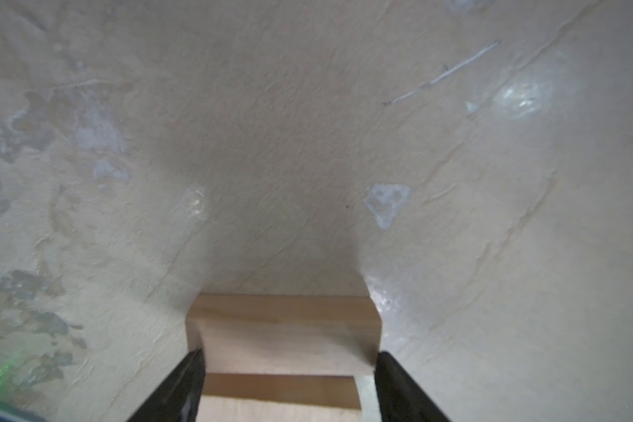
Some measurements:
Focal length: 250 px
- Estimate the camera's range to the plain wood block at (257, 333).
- ~99 millimetres
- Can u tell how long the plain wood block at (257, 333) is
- ~74 millimetres
